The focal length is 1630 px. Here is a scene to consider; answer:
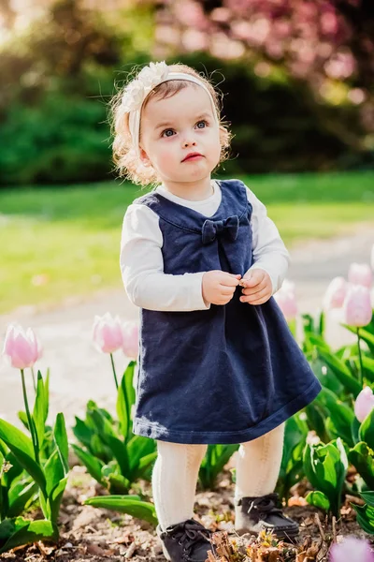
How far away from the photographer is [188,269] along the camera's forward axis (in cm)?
430

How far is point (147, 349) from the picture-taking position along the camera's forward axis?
431 cm

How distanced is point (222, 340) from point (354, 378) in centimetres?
132

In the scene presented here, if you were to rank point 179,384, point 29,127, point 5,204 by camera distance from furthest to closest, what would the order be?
point 29,127 → point 5,204 → point 179,384

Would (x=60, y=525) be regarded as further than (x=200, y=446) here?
Yes

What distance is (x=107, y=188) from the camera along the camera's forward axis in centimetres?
2897

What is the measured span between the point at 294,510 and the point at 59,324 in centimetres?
565

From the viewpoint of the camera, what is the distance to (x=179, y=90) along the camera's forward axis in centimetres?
432

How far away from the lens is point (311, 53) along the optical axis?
35.1 meters

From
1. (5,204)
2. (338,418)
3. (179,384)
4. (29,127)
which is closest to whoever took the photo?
(179,384)

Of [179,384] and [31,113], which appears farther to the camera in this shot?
[31,113]

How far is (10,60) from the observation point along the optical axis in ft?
122

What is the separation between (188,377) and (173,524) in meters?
0.47

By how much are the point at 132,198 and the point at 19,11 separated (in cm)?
1666

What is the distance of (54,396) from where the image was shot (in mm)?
7687

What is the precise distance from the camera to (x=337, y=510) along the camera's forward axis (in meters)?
4.86

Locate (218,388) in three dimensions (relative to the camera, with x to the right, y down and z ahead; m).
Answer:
(0.08, 0.27, 4.19)

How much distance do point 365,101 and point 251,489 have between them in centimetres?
3289

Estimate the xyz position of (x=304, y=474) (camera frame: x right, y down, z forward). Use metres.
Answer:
(0.37, 0.61, 5.16)

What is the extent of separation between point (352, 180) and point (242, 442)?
25.3 meters

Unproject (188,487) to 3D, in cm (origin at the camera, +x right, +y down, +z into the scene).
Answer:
(0, 56, 445)

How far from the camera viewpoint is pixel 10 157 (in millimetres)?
33750
